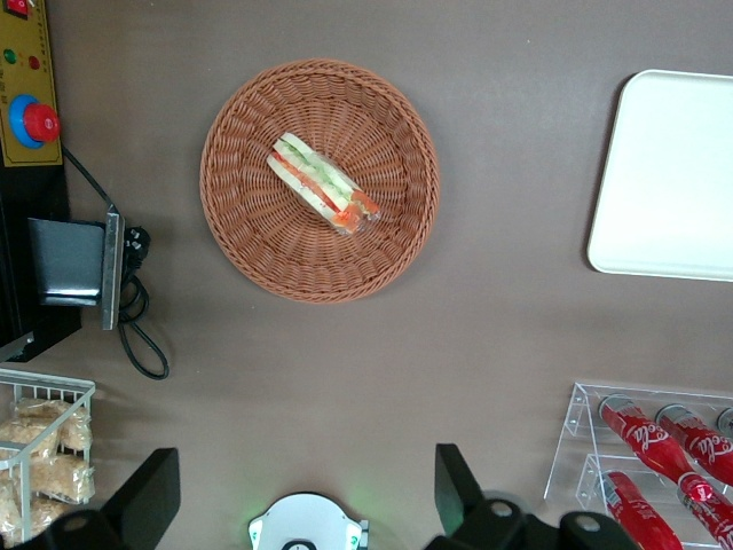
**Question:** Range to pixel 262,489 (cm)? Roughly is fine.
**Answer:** About 73 cm.

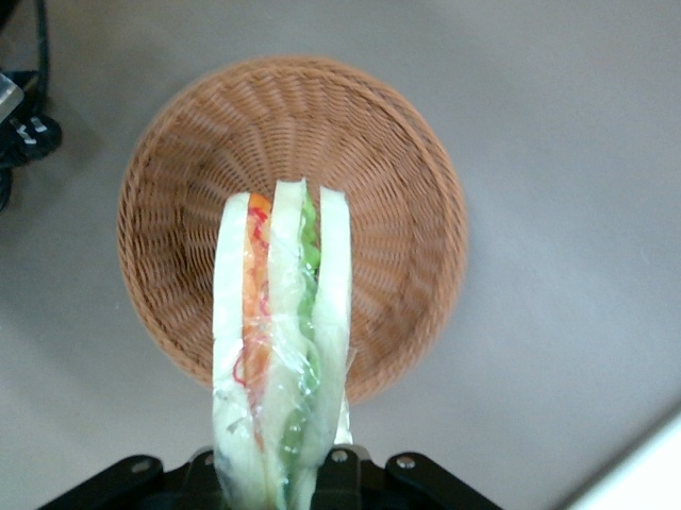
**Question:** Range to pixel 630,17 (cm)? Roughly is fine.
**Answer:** About 34 cm.

